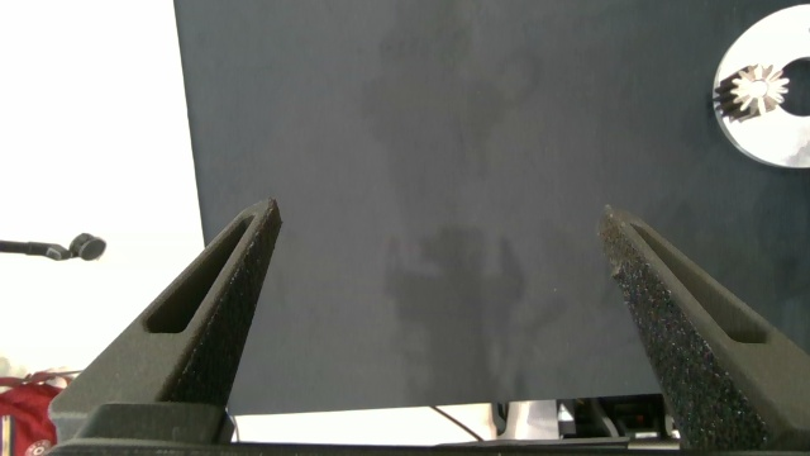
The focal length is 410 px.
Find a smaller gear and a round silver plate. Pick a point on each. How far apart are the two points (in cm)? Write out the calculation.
Smaller gear: pixel (752, 89), depth ≈ 35.2 cm
Round silver plate: pixel (772, 137), depth ≈ 36.8 cm
Gap across the image ≈ 5.0 cm
Depth gap = 36.8 - 35.2 = 1.6 cm
Straight-line distance = sqrt(gap across the image^2 + depth gap^2) = sqrt(5.0^2 + 1.6^2) = 5.2 cm
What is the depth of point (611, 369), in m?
0.398
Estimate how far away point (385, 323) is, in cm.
42.3
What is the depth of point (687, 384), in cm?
8.3
